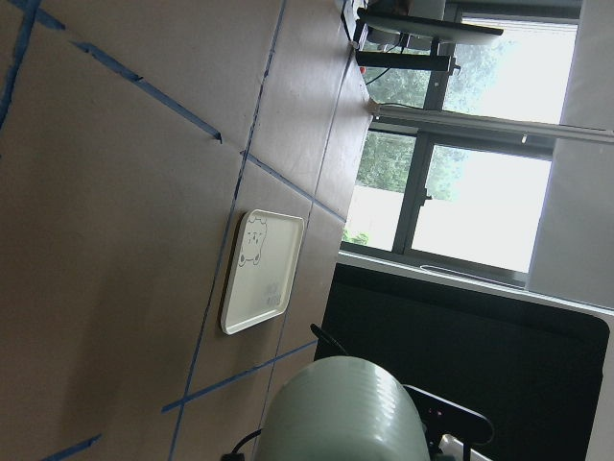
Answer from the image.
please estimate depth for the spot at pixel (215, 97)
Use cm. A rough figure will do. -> about 60 cm
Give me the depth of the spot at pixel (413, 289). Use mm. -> about 2172 mm
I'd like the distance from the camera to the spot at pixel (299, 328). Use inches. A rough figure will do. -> about 48 in
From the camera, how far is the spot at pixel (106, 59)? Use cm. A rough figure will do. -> about 41 cm
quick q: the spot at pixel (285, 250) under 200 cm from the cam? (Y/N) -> Y
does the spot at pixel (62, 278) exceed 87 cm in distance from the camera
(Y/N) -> N
